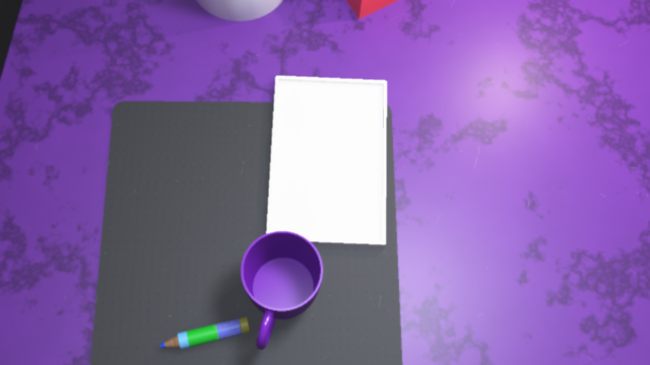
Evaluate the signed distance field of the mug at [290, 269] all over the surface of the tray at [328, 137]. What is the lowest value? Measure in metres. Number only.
0.016
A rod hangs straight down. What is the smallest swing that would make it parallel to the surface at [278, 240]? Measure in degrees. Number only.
2
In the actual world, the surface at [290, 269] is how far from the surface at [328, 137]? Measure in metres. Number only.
0.170
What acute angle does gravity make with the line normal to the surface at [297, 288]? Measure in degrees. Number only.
0
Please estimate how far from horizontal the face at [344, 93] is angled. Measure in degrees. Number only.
0
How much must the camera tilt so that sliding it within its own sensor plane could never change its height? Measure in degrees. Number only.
19
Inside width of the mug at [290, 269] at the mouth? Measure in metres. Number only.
0.080
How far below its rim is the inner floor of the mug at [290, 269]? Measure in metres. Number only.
0.089
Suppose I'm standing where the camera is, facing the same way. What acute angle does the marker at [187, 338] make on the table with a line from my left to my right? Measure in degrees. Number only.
14
